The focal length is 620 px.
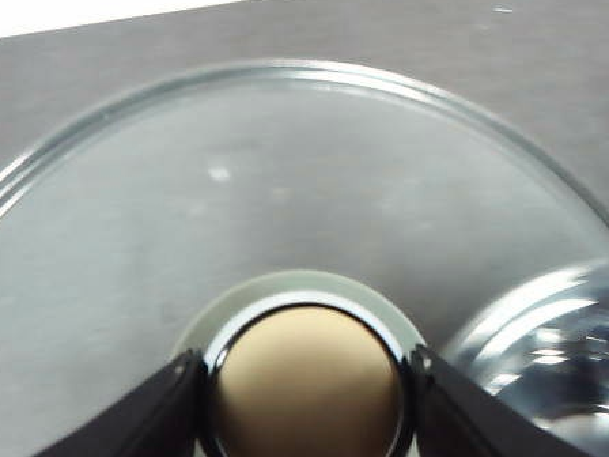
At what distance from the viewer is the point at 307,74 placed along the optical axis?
0.226 metres

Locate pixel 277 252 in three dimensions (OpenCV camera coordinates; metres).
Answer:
(-0.020, 0.018, 0.476)

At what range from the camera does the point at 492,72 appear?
52.8 centimetres

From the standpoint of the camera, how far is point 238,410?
11.5 centimetres

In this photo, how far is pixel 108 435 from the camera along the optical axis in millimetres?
91

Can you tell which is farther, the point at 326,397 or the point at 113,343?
the point at 113,343

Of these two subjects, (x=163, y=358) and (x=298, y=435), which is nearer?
(x=298, y=435)

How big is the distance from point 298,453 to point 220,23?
523 millimetres

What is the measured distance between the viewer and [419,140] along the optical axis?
475mm

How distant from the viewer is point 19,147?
528mm

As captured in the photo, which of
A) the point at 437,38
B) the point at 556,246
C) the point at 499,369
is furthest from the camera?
the point at 437,38

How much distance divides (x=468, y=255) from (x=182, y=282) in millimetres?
214

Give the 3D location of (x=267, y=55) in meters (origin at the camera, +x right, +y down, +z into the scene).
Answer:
(-0.033, -0.155, 0.556)

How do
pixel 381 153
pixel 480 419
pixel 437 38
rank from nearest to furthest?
pixel 480 419, pixel 381 153, pixel 437 38

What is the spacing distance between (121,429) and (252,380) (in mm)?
29

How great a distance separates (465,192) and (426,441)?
0.370m

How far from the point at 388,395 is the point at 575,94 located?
469mm

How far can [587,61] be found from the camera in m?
0.526

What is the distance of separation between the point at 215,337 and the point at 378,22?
1.617 ft

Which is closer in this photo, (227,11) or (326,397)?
(326,397)

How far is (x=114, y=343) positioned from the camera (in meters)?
0.445

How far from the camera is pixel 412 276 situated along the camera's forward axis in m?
0.453

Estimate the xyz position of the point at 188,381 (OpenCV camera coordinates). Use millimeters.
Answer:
(-21, 28, 113)
